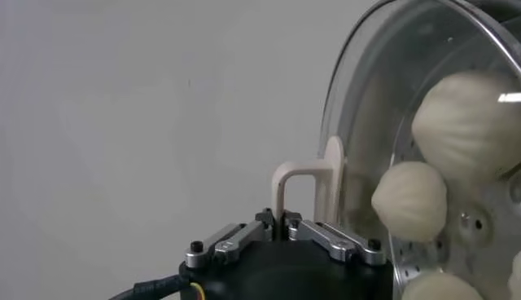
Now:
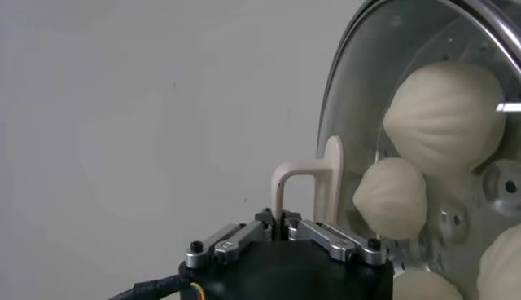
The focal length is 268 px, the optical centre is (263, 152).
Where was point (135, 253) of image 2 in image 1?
[142, 249]
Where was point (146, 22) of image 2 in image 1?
[163, 19]
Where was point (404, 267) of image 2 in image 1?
[418, 269]
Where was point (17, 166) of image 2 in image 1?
[28, 157]
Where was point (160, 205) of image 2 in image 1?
[169, 201]
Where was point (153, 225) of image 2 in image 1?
[161, 221]
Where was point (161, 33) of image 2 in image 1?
[178, 31]
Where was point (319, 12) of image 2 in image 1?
[335, 17]
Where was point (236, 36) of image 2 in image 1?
[252, 37]
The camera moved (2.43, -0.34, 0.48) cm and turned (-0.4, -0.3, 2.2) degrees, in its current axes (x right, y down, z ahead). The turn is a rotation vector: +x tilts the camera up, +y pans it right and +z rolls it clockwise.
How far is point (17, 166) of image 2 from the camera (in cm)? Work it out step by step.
Match in image 1: (28, 157)
Lens distortion: small
Corrected for the turn = (28, 157) rotated by (0.4, 0.3, -2.2) degrees = (31, 164)
Disparity in x = 31 - 17 = 14 px
Pixels from centre = 31 - 263 = -232 px
Depth = (focal length * move right - pixels from centre * move ahead) / disparity = (268 * 2.43 - (-232) * 0.48) / 14 = (651.24 - (-111.36)) / 14 = 762.6 / 14 = 54.5 cm
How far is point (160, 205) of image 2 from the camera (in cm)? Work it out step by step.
Match in image 1: (169, 201)
Lens distortion: small
Corrected for the turn = (169, 201) rotated by (0.4, 0.3, -2.2) degrees = (173, 203)
Disparity in x = 173 - 160 = 13 px
Pixels from centre = 173 - 263 = -90 px
Depth = (focal length * move right - pixels from centre * move ahead) / disparity = (268 * 2.43 - (-90) * 0.48) / 13 = (651.24 - (-43.2)) / 13 = 694.44 / 13 = 53.4 cm
